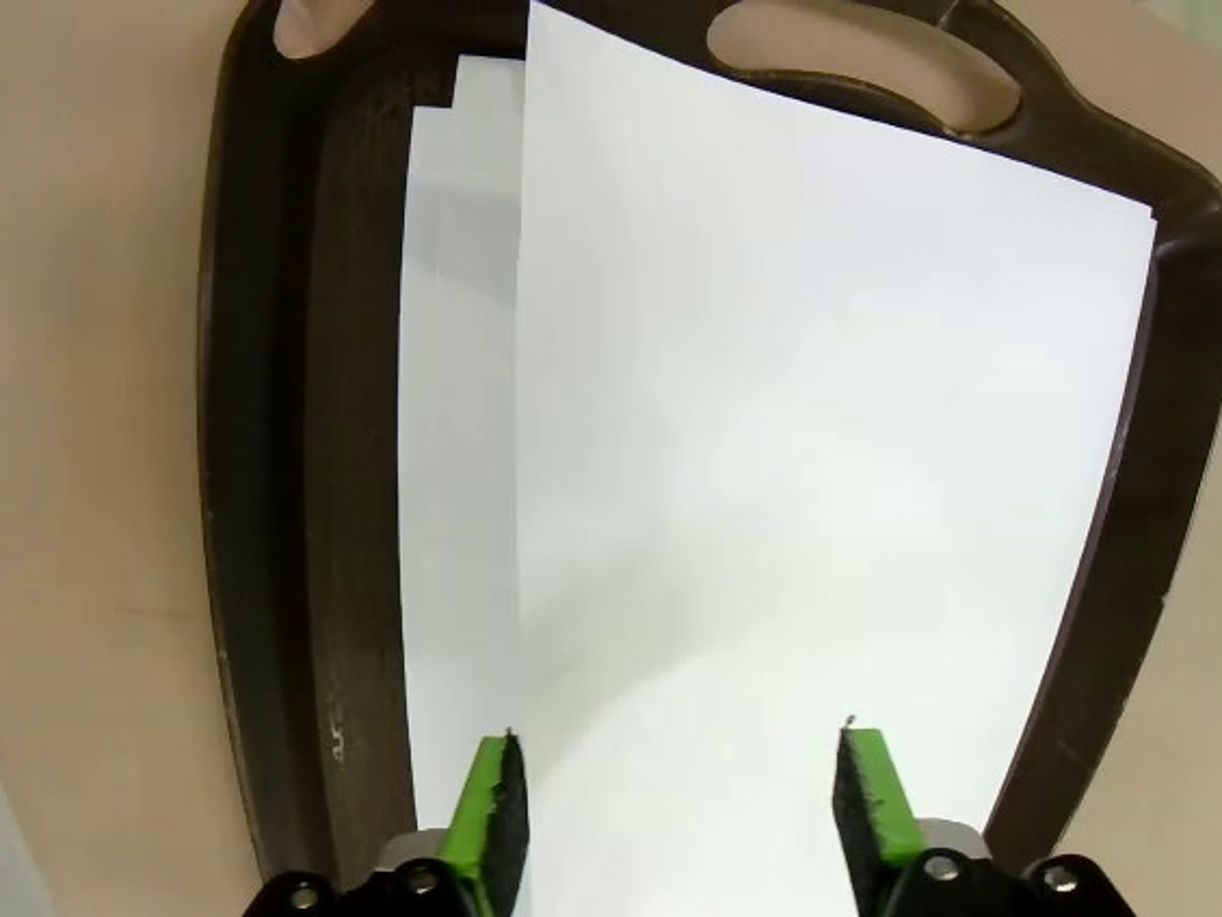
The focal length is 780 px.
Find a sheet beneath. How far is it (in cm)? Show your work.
Location: (453, 412)
Endpoints: (399, 442), (513, 442)
Size in pixels = 513 − 399 = 114 px
Actual size ≈ 2.8 cm
Distance = focal length × actual size / size in pixels = 780 × 2.8 / 114 = 19.2 cm
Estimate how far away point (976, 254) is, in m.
0.200
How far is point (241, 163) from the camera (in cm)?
13.5
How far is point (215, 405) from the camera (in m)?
0.153
